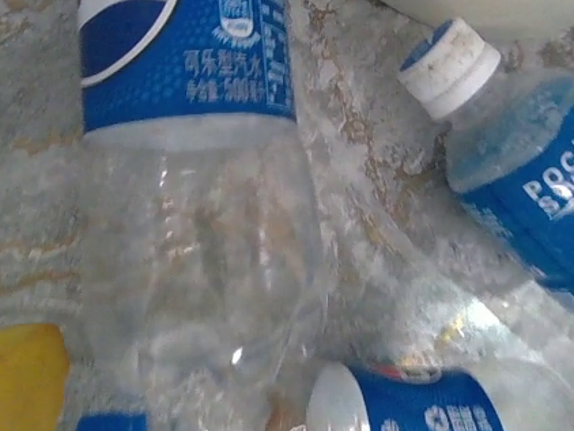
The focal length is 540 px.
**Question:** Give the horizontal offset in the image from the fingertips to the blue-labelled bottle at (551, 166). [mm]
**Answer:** Right by 69 millimetres

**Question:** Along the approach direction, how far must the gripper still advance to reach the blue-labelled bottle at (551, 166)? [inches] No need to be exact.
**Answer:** 3 inches

